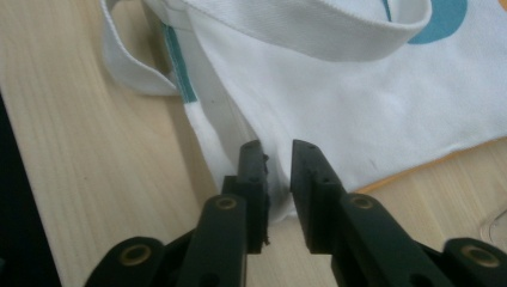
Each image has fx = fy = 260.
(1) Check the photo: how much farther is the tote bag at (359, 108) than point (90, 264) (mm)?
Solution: The tote bag at (359, 108) is farther by 50 mm.
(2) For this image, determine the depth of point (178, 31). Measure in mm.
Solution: It's 131 mm away.
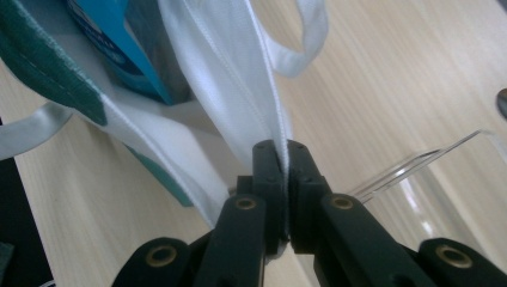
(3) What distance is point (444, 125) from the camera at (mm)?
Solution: Maybe 295 mm.
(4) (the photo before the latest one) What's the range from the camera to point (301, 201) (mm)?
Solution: Approximately 86 mm.
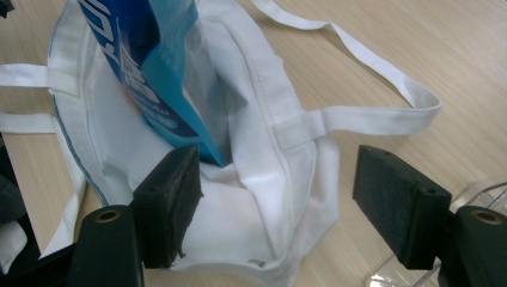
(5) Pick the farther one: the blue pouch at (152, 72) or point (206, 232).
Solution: Point (206, 232) sits farther back.
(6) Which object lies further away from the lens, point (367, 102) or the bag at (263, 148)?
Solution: Point (367, 102).
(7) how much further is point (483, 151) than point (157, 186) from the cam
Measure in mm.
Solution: The gap is 186 mm.
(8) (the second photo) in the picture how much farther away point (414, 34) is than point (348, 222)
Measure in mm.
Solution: Around 260 mm deeper.
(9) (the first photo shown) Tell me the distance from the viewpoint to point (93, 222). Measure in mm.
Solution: Close to 118 mm.
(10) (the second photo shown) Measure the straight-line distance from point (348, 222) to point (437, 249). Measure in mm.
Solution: Roughly 19 mm in a straight line.
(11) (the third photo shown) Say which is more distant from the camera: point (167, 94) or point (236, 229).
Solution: It would be point (236, 229).
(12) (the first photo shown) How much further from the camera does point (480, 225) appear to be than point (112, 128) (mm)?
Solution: by 37 mm
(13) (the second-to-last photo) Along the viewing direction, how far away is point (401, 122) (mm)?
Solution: Point (401, 122) sits about 289 mm away.
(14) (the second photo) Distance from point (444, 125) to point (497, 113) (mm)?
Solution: Around 75 mm.
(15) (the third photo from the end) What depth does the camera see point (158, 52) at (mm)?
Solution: 142 mm from the camera.
